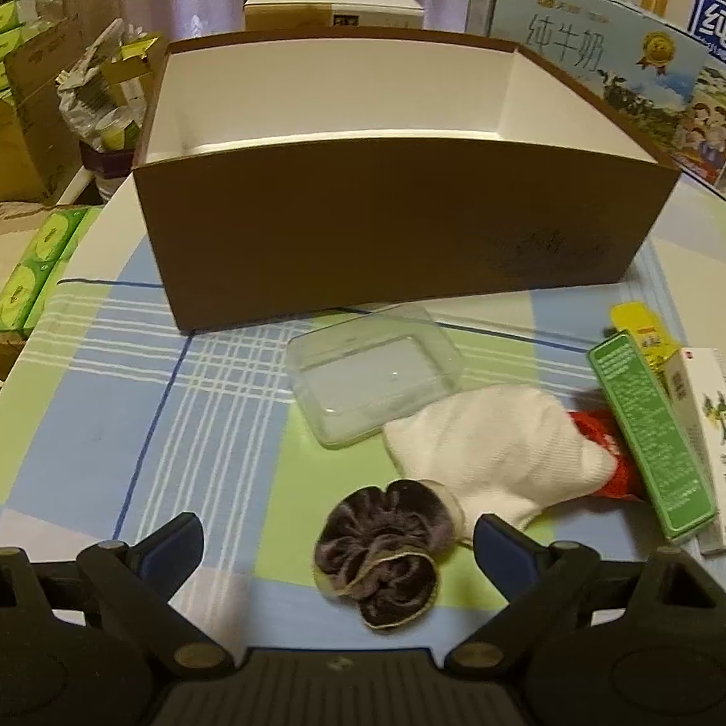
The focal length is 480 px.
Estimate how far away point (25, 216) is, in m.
0.790
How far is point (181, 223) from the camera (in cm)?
21.2
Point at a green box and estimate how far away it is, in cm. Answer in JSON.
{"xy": [676, 484], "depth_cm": 18.6}
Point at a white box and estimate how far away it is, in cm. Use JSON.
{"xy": [697, 383], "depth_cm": 22.9}
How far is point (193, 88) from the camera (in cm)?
34.3
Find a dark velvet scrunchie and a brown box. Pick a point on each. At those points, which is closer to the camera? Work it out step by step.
Dark velvet scrunchie: at (378, 541), depth ≈ 18.1 cm
Brown box: at (339, 168), depth ≈ 20.6 cm
Comparison: 18.1 < 20.6
Answer: dark velvet scrunchie
